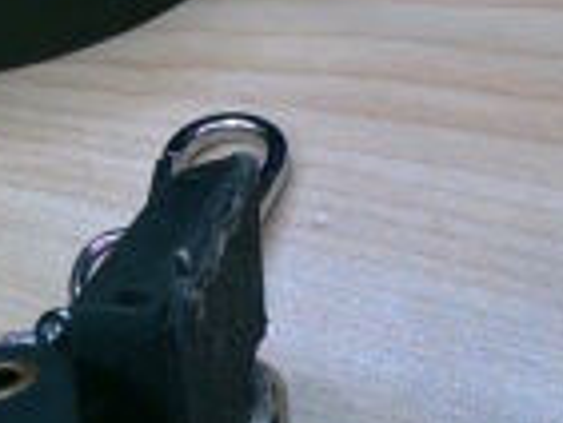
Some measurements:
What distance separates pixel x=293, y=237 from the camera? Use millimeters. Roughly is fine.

147

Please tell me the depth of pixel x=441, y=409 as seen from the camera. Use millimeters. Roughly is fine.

125

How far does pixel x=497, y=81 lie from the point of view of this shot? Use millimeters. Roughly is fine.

160

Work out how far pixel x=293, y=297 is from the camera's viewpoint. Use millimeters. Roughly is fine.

140

